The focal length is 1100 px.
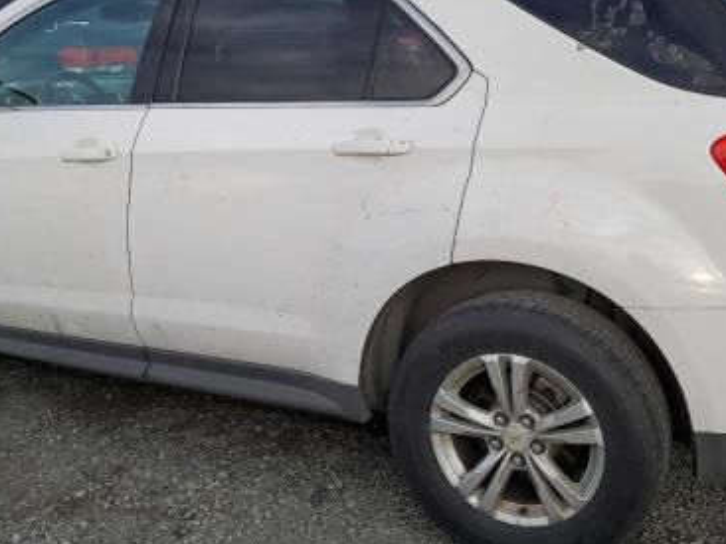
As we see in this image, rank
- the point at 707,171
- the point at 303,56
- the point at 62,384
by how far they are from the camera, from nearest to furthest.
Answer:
the point at 707,171 → the point at 303,56 → the point at 62,384

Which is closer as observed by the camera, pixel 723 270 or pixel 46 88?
pixel 723 270

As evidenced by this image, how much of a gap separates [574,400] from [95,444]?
1.93 metres

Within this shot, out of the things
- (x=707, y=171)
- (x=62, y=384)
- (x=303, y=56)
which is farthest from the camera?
(x=62, y=384)

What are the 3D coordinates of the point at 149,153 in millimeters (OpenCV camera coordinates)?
(-690, -383, 3544)

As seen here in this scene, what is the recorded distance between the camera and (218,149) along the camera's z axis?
135 inches

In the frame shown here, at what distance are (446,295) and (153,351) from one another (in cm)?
108

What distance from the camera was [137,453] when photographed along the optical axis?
13.1ft

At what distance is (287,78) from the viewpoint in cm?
341

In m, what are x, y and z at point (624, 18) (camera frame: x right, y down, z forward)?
(0.71, -0.69, 2.98)

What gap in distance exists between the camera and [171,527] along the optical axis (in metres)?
3.47

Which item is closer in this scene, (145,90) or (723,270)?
(723,270)

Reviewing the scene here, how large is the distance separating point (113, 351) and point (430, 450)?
4.15ft

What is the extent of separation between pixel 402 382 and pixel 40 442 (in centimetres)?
163

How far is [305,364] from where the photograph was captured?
3.43 meters

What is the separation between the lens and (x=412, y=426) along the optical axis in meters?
3.23

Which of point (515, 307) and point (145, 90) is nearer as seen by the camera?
point (515, 307)

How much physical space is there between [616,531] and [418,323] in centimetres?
86

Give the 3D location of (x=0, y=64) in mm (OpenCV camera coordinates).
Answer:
(-1339, -768, 4057)

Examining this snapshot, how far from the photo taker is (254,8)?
3514 millimetres

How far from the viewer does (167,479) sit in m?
3.79

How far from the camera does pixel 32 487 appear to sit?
3.75 metres

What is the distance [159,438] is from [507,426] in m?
1.57
